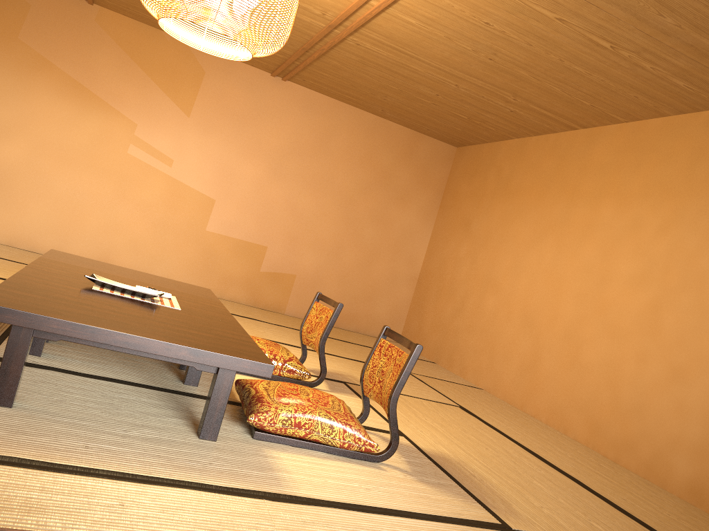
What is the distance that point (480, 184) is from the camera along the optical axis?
675cm

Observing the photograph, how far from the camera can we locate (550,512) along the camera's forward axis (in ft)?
8.79

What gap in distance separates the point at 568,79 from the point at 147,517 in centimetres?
405

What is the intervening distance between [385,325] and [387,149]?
447 centimetres

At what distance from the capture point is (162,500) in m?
1.75

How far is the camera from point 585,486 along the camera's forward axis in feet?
10.8

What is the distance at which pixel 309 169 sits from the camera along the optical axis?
6902mm

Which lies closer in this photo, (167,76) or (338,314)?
(338,314)

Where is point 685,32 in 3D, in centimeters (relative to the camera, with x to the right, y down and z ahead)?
(178, -132, 331)

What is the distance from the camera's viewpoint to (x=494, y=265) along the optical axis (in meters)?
6.10

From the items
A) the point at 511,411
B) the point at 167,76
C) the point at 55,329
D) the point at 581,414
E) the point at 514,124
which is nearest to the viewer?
the point at 55,329

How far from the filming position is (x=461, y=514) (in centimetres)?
234

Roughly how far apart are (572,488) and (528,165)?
363 cm

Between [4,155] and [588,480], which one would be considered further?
[4,155]

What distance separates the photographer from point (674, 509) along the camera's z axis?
3.38 metres

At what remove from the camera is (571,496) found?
3024mm

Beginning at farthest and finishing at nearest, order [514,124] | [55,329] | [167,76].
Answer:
[167,76], [514,124], [55,329]

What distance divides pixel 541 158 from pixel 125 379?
176 inches

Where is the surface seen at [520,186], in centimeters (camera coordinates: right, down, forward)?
(164, -90, 605)

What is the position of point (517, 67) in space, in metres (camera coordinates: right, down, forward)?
(1.19, -1.53, 4.46)

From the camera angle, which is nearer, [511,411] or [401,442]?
[401,442]

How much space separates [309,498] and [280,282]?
4.99m

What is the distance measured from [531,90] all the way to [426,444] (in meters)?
3.05
